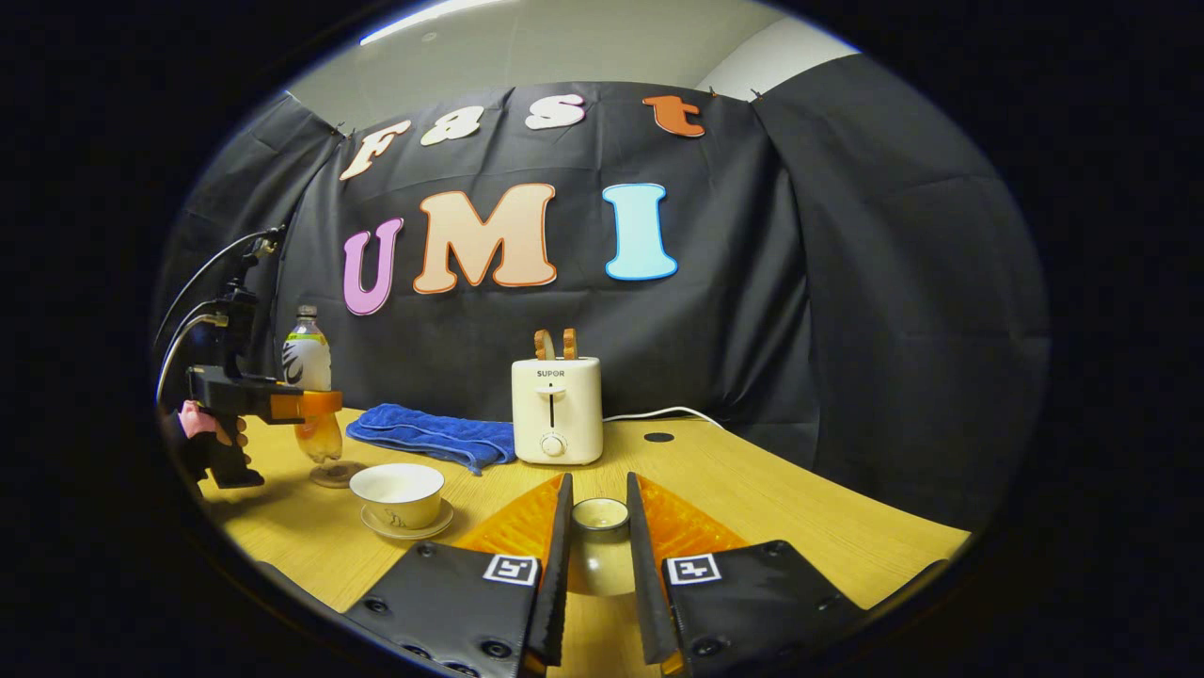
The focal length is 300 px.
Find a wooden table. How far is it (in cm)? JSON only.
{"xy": [752, 508], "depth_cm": 25.4}
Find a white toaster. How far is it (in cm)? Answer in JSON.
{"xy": [555, 409], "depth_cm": 42.0}
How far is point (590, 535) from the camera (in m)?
0.097
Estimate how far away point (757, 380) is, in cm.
69.1
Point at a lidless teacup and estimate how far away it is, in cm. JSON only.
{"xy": [401, 492], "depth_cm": 21.3}
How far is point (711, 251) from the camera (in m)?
0.715
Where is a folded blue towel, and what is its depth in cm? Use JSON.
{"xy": [427, 434], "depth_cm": 44.9}
